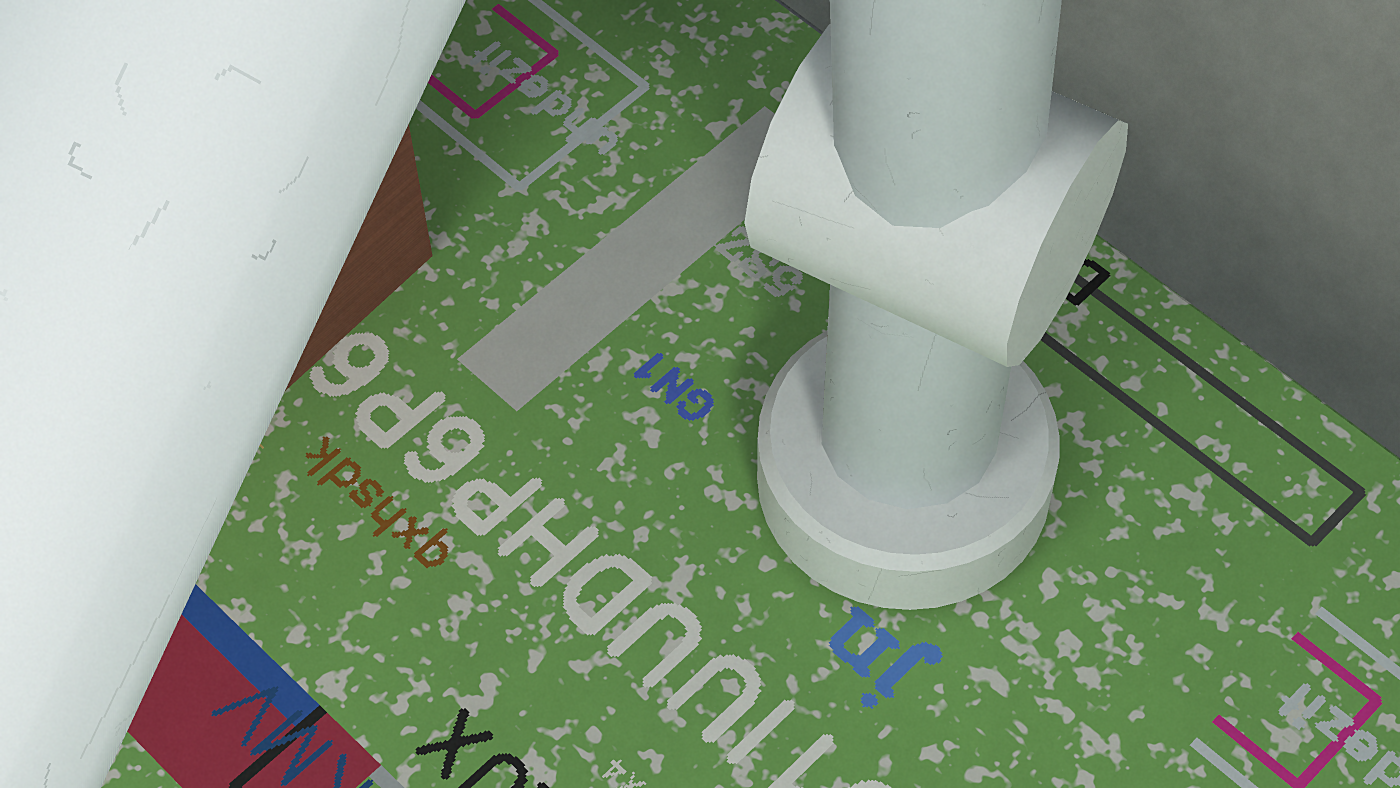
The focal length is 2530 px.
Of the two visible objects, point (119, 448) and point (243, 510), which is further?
point (243, 510)

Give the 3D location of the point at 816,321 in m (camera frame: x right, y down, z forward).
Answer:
(0.041, -0.026, 0.895)

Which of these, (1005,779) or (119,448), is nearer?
(119,448)

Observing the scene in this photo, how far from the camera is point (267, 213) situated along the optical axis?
0.271m

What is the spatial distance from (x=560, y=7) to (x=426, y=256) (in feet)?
0.413

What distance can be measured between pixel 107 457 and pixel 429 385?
0.619 metres

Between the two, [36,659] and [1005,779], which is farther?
[1005,779]

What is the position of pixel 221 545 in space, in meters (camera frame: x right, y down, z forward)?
(-0.161, 0.051, 0.851)

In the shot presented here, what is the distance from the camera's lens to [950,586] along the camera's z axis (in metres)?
0.820

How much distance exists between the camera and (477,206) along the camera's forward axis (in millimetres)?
923

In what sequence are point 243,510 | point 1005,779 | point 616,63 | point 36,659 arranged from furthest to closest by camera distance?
point 616,63, point 243,510, point 1005,779, point 36,659

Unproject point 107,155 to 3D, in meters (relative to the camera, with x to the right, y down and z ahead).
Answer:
(-0.061, -0.025, 0.261)

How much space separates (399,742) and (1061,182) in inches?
11.52

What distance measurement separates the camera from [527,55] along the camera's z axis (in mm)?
960

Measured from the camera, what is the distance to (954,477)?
80.4 centimetres

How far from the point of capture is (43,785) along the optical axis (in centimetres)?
27.2

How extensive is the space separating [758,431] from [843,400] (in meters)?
0.061

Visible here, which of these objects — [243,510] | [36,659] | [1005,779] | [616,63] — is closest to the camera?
[36,659]

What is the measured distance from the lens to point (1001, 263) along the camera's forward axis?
674 mm

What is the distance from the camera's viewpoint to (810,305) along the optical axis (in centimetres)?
89.9

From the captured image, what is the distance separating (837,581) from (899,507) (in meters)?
0.033

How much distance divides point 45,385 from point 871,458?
0.548 meters

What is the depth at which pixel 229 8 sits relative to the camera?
26.4 centimetres
